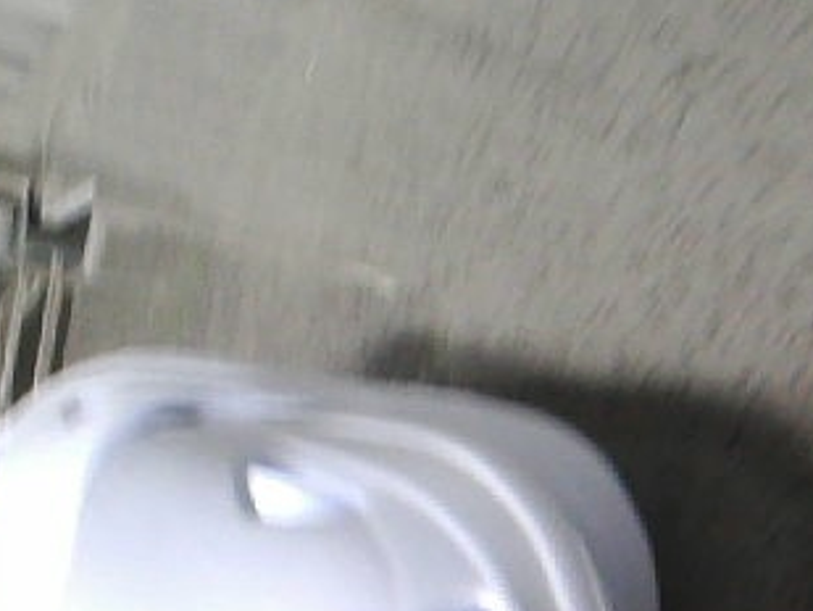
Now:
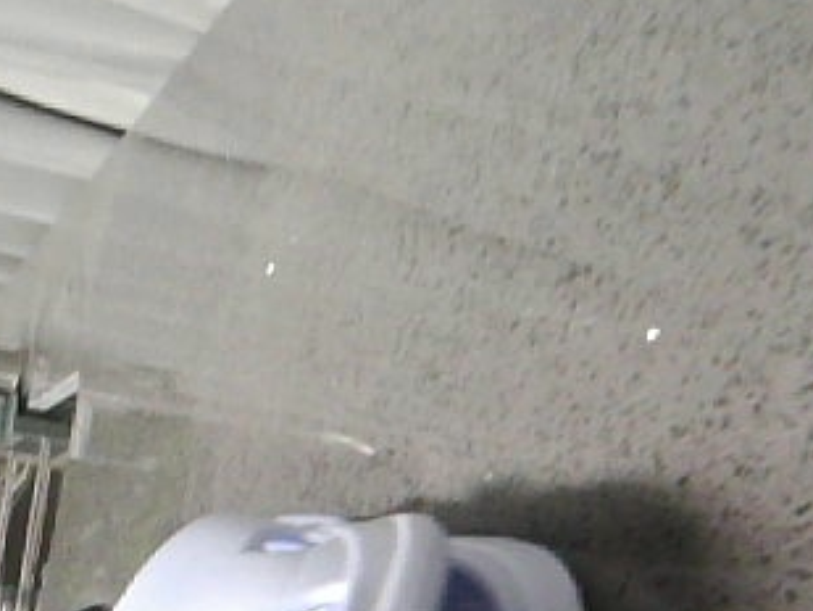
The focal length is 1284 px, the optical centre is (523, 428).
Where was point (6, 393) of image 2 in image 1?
[16, 204]
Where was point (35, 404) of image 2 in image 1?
[48, 212]
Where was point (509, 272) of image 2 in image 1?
[554, 94]
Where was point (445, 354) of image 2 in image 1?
[486, 185]
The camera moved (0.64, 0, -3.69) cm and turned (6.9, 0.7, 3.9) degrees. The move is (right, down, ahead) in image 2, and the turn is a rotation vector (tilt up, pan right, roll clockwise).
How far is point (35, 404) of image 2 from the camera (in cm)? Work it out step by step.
Match in image 1: (48, 212)
Lens distortion: small
With the camera's turn undone = (48, 212) rotated by (-6.9, -0.7, -3.9) degrees = (27, 401)
Shift in x = 27 − 35 = -8 px, too small to triangulate
Depth ≈ 110.5 cm
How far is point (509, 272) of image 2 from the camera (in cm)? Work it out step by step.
Match in image 1: (554, 94)
Lens distortion: small
With the camera's turn undone = (554, 94) rotated by (-6.9, -0.7, -3.9) degrees = (521, 254)
Shift in y = 254 − 272 = -18 px
Pixels from centre = 254 − 428 = -174 px
Depth = (focal length × move down − pixels from centre × move ahead) ÷ shift = (1284 × 0 − (-174) × (-3.69)) ÷ (-18) = (0 − 642.06) ÷ (-18) = -642.06 ÷ (-18) = 35.7 cm
